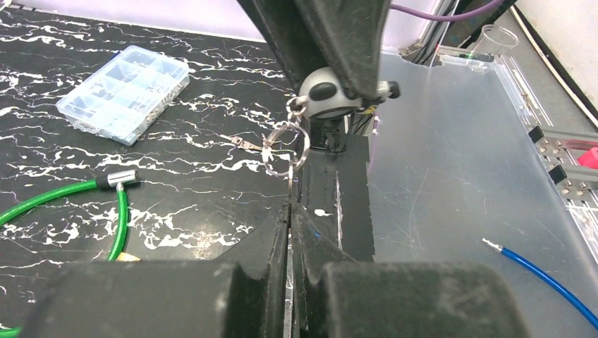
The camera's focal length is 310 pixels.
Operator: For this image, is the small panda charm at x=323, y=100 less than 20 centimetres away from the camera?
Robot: Yes.
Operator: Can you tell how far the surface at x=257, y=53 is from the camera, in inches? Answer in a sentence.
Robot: In this image, the depth of the surface at x=257, y=53 is roughly 28.3 inches.
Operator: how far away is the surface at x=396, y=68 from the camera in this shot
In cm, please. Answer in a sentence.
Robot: Relative to the camera, the surface at x=396, y=68 sits at a depth of 75.9 centimetres.
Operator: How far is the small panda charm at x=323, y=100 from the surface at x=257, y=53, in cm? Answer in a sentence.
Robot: The small panda charm at x=323, y=100 and the surface at x=257, y=53 sit about 65.3 centimetres from each other.
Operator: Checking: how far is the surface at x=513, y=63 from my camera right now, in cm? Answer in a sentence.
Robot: The range from the camera to the surface at x=513, y=63 is 84.6 centimetres.
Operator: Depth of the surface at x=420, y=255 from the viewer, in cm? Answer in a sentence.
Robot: The camera is separated from the surface at x=420, y=255 by 47.3 centimetres.
